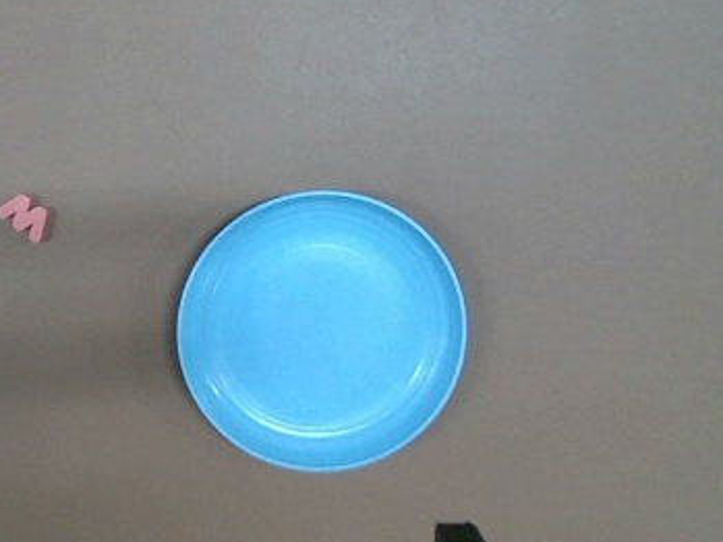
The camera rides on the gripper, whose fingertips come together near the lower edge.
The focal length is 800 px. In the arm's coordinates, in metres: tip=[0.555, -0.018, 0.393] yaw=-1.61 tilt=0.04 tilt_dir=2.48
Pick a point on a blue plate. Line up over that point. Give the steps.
Blue plate: pixel (324, 323)
Going straight down, the gripper lands at: (246, 245)
Error right in the image ≈ 0.053 m
Error up in the image ≈ -0.057 m
Image right, in the arm's axes = (cos(yaw), sin(yaw)) = (cos(-1.61), sin(-1.61)) = (-0.039, -0.999)
Image up, in the arm's axes = (-sin(yaw), cos(yaw)) = (0.999, -0.039)
Move = error right · image right + error up · image up = 0.053 · (-0.039, -0.999) + (-0.057) · (0.999, -0.039) = (-0.059, -0.051) m
Target = tip + move = (0.555, -0.018) + (-0.059, -0.051) = (0.496, -0.069) m
Distance to move = √((-0.059)² + (-0.051)²) = 0.078 m
Already lined up (within 0.02 m)? 0.078 ≥ 0.02, so no
